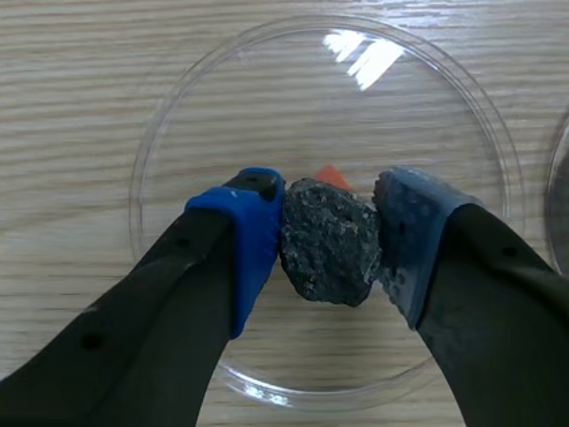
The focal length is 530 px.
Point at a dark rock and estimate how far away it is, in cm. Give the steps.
Position in the image: (328, 232)
Endpoints: (321, 300), (338, 189)
Apparent size = sqrt((338 - 321)^2 + (300 - 189)^2) = 112 px
Real size: about 2.8 cm
Depth = focal length * real size / apparent size = 530 * 2.8 / 112 = 13.2 cm
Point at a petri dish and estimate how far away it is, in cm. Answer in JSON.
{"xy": [301, 94], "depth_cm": 13.2}
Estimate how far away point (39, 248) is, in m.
0.130
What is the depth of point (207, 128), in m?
0.131
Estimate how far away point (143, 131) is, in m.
0.131
